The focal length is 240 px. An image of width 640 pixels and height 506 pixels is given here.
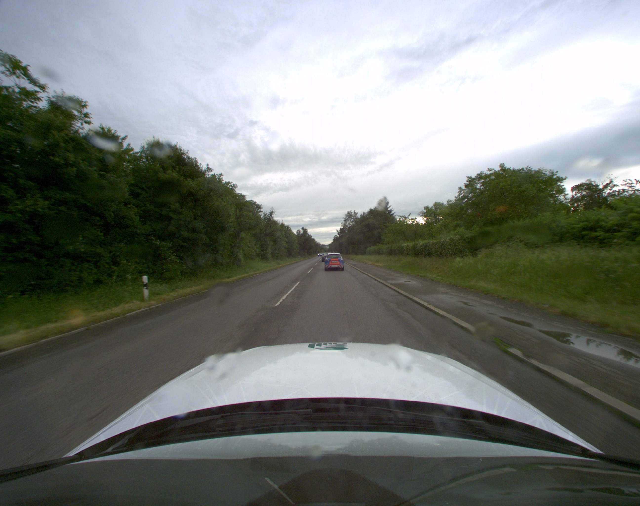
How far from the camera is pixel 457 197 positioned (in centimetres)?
2404

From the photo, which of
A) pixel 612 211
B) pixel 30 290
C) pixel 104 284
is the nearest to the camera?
pixel 30 290

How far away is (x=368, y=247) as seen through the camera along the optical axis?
47264 millimetres

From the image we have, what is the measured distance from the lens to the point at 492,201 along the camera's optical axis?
21312 mm

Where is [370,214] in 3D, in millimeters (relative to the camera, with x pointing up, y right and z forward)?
(8667, 10890, 55991)

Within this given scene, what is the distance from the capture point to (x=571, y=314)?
4891 mm

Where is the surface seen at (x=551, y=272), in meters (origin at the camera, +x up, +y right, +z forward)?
(-0.70, 7.81, 8.22)

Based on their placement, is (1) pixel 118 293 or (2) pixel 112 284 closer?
(1) pixel 118 293

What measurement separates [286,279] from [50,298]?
9478 millimetres

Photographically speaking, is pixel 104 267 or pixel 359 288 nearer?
pixel 359 288

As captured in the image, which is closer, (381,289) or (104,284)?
(381,289)

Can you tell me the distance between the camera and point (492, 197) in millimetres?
20601

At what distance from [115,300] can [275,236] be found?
120ft

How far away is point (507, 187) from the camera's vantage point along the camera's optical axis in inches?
736

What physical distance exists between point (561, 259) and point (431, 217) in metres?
27.7

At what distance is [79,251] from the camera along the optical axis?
29.3 feet

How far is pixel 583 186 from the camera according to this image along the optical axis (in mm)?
49627

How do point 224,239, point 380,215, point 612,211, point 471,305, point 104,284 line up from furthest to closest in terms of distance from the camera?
point 380,215
point 224,239
point 104,284
point 612,211
point 471,305

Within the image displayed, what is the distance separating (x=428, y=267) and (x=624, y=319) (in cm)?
1381

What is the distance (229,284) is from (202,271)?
692 cm

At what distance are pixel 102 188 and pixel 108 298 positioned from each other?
427cm

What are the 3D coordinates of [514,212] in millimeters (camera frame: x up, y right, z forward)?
(3767, 18302, 23099)

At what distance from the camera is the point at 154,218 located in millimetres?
14851
